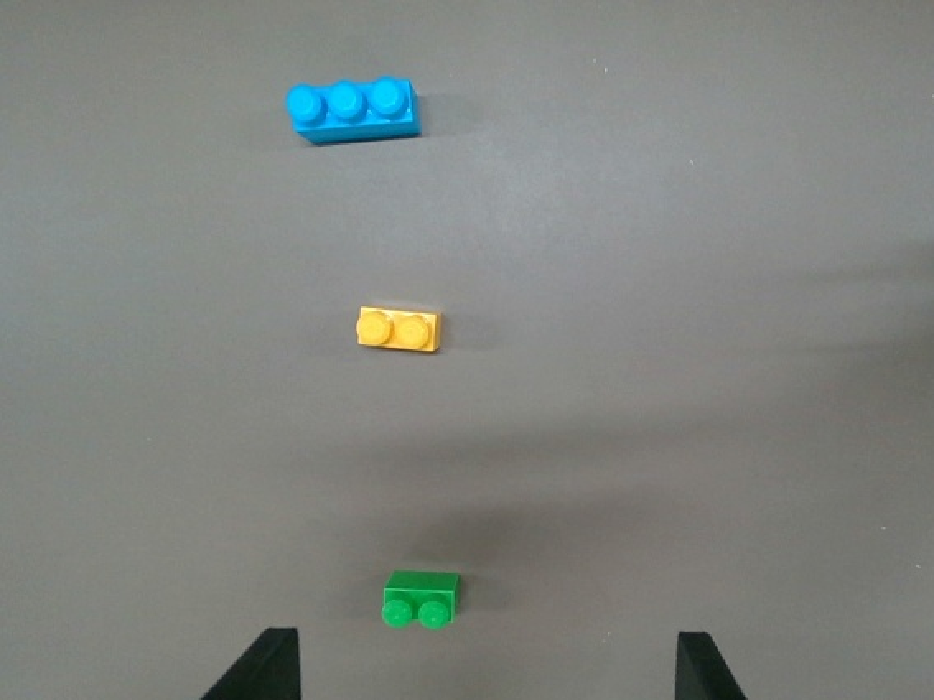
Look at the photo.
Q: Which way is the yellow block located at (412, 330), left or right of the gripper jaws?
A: Left
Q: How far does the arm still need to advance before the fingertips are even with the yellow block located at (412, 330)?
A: Approximately 36.8 centimetres
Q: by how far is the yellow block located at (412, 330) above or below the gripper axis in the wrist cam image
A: Up 8.9 centimetres
